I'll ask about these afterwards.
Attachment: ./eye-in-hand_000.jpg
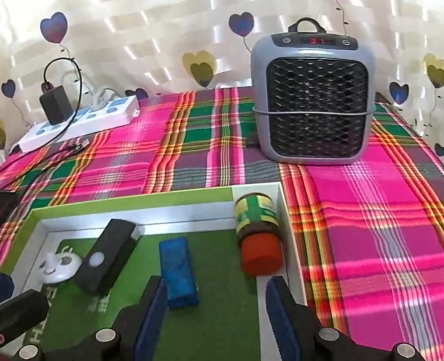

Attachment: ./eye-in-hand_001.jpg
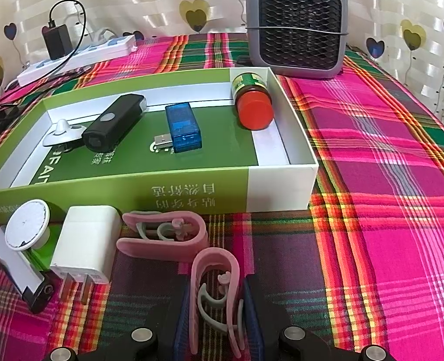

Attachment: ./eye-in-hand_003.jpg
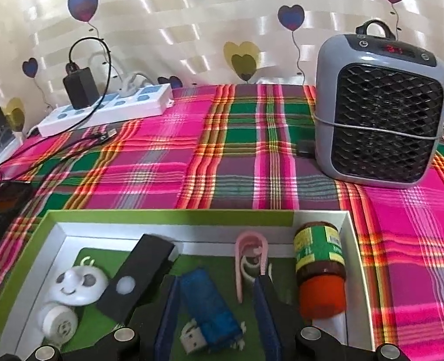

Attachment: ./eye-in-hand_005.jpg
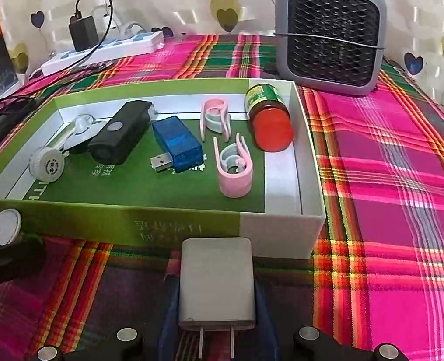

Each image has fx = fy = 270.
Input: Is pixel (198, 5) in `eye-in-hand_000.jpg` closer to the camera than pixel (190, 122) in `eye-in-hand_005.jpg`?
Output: no
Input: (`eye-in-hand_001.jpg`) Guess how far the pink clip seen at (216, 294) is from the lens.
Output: about 4.7 inches
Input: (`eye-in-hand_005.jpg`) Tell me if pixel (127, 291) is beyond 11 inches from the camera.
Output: no
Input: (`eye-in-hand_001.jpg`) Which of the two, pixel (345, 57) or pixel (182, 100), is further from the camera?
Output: pixel (345, 57)
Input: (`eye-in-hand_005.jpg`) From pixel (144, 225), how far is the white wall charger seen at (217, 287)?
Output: about 1.8 inches
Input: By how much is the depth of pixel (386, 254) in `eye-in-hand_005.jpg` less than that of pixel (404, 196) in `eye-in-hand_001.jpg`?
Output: 1.3 inches
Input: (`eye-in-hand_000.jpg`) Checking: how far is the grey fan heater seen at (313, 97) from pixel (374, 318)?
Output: about 7.2 inches
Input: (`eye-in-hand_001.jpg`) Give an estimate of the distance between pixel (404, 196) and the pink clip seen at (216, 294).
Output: about 5.8 inches
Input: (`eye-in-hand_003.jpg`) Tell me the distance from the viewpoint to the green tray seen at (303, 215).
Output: about 6.6 inches
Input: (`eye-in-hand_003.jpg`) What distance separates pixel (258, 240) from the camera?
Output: about 6.9 inches
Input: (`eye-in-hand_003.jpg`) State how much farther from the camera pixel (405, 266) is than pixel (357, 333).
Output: about 1.6 inches
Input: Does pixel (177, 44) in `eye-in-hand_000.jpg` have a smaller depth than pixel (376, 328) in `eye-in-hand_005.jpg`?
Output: no
